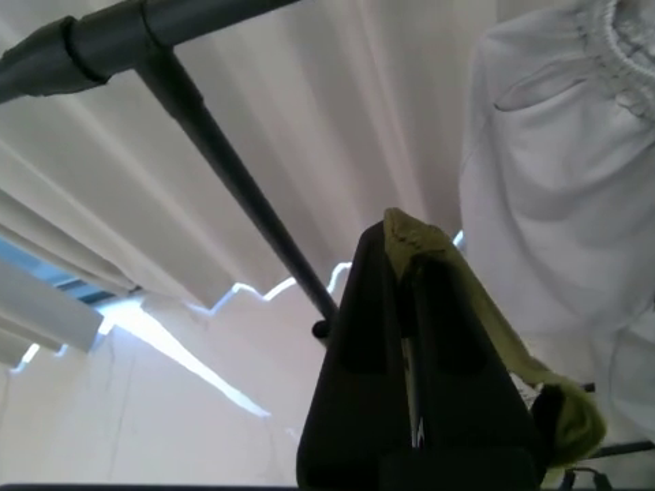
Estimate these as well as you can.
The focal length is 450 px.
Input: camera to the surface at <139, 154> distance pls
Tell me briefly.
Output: 3.5 feet, roughly.
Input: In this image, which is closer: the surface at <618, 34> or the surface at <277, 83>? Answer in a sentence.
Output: The surface at <618, 34> is nearer the lens.
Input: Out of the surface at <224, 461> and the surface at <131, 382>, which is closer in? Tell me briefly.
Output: Closer: the surface at <224, 461>
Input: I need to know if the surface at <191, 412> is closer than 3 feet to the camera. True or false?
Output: false
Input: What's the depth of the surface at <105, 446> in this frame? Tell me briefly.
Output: Close to 4.6 feet.
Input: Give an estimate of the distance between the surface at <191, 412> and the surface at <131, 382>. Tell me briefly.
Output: Around 0.9 feet.
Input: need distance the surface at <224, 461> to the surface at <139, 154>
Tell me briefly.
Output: Straight line: 2.8 feet.
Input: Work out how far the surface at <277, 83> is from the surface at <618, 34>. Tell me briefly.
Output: Approximately 2.5 feet.
